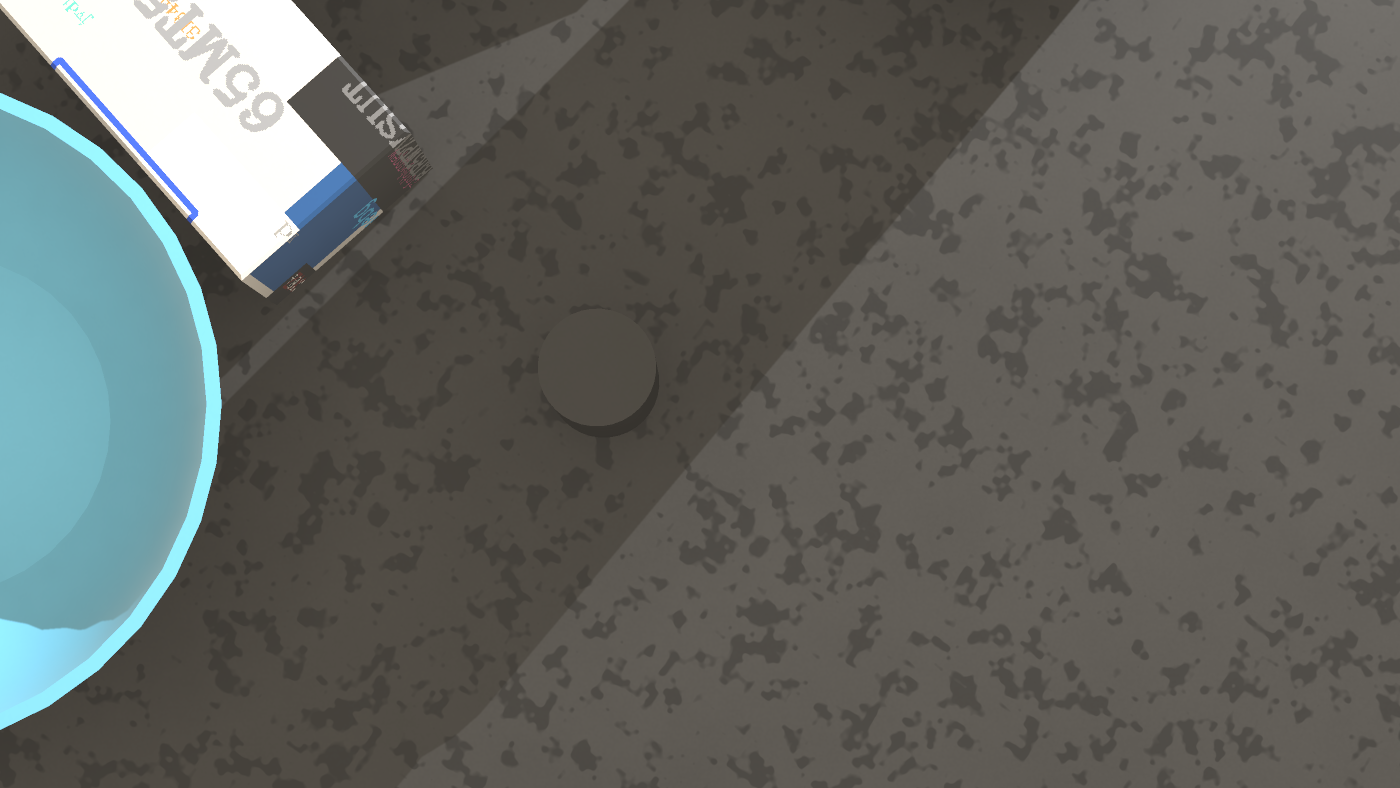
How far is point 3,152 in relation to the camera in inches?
18.30

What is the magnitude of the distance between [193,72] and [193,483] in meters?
0.083

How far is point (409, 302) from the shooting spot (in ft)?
1.601

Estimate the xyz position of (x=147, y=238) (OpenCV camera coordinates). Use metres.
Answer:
(-0.112, -0.032, 0.455)

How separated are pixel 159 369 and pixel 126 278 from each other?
0.020 m

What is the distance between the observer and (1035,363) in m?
0.486

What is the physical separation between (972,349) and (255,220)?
15.5 cm

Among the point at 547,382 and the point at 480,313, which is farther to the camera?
the point at 480,313

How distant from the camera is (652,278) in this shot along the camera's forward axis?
1.602 ft

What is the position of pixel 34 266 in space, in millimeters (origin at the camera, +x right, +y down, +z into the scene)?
(-143, -27, 482)

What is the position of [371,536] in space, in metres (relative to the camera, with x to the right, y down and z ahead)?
(-0.071, 0.031, 0.483)

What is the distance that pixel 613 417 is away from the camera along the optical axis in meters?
0.454

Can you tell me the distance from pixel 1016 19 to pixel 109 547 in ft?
0.742

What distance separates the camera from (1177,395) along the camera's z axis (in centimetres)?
48.6

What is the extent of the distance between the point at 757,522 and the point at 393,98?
122mm

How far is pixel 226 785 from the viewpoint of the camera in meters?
0.478

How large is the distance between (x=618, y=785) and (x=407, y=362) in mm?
102

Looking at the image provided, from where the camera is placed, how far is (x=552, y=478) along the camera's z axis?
1.589 ft

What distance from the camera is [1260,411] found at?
48.5cm

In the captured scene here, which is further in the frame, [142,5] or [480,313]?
[480,313]
